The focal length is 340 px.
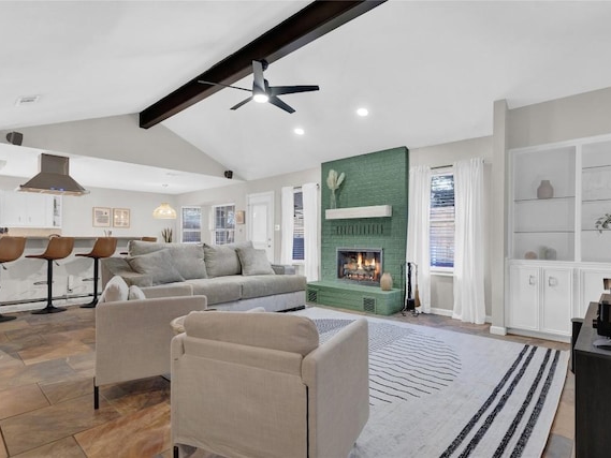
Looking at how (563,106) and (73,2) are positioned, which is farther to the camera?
(563,106)

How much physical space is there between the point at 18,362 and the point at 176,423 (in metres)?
2.39

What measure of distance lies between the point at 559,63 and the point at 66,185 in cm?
688

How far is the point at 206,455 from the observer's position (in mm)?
1789

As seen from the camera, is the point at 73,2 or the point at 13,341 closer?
the point at 73,2

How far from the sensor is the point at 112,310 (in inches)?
89.6

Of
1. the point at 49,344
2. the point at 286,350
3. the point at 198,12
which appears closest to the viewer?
the point at 286,350

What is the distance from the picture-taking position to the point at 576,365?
3.61ft

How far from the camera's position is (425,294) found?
4.98m

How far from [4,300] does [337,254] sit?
193 inches

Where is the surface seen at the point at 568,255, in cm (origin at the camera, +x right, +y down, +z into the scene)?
(301, 31, 381)

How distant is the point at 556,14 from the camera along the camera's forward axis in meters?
2.77

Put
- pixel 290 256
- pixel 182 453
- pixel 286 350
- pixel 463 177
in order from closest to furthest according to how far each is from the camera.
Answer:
pixel 286 350 < pixel 182 453 < pixel 463 177 < pixel 290 256

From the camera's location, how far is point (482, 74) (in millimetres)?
3611

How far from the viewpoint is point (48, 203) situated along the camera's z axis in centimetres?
819

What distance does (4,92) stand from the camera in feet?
11.4

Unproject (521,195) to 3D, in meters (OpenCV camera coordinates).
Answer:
(2.63, -0.41, 4.08)

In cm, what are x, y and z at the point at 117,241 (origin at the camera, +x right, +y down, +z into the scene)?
(-312, 21, 578)

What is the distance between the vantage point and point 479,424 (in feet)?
6.58

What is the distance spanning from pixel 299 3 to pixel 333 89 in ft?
4.52

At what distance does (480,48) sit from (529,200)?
189 centimetres

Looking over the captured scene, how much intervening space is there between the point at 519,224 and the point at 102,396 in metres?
4.52

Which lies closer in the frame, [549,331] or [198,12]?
[198,12]
